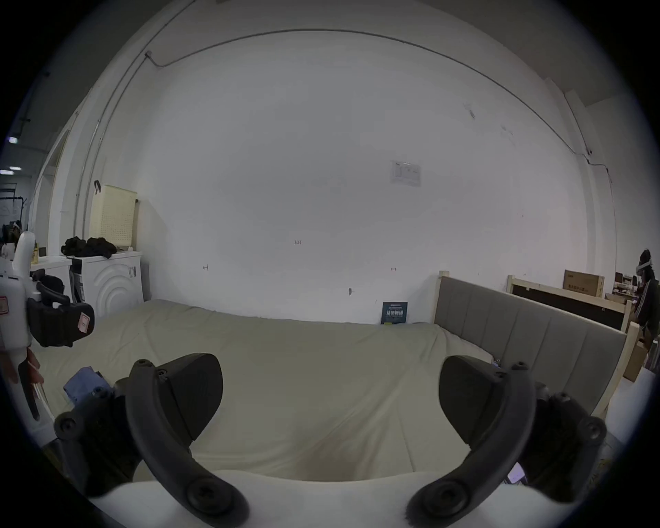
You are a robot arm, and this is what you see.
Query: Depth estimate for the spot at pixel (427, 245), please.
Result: 1.194 m
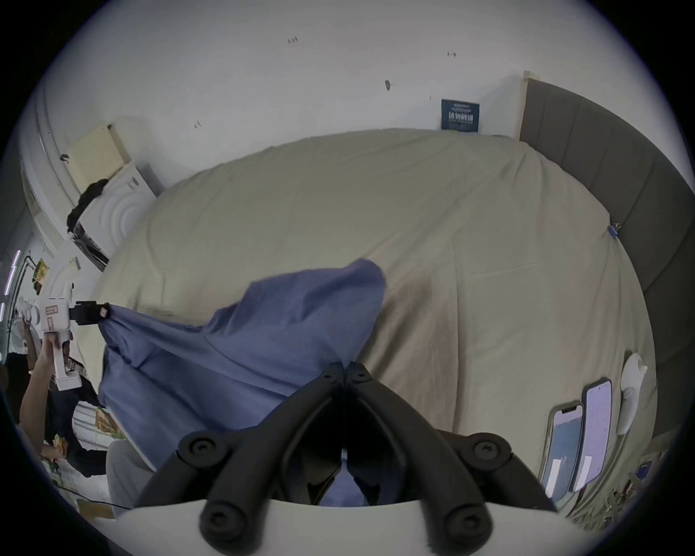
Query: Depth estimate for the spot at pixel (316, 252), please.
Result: 0.347 m
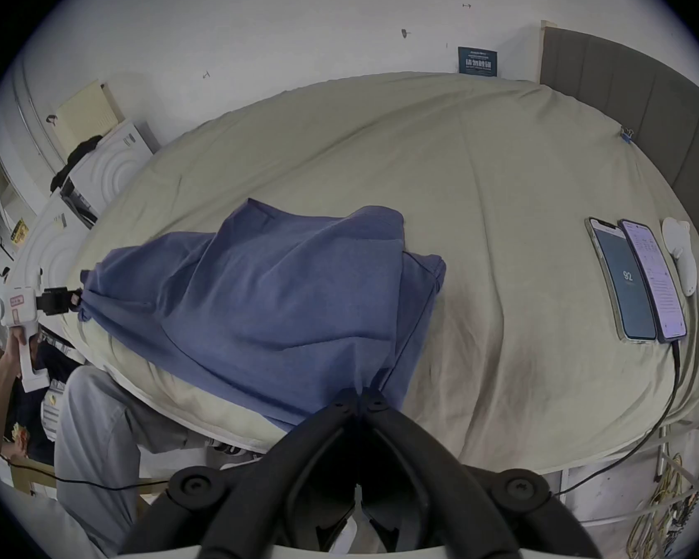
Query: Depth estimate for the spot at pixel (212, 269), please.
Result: 0.218 m
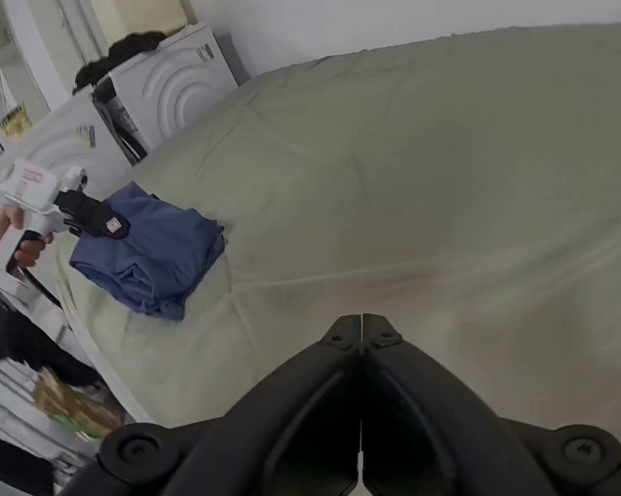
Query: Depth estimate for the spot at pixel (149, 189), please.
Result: 0.757 m
